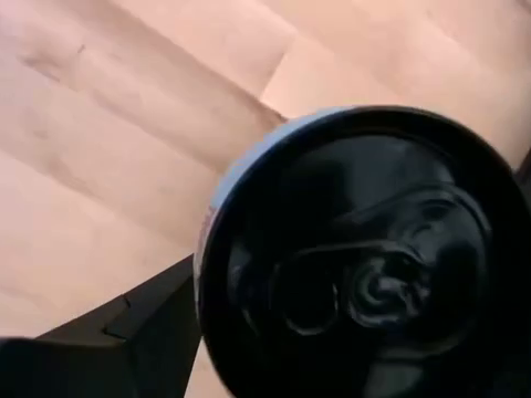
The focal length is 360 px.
sideways move to the black lid at (370, 265) (mm; use signs: + is right): 10
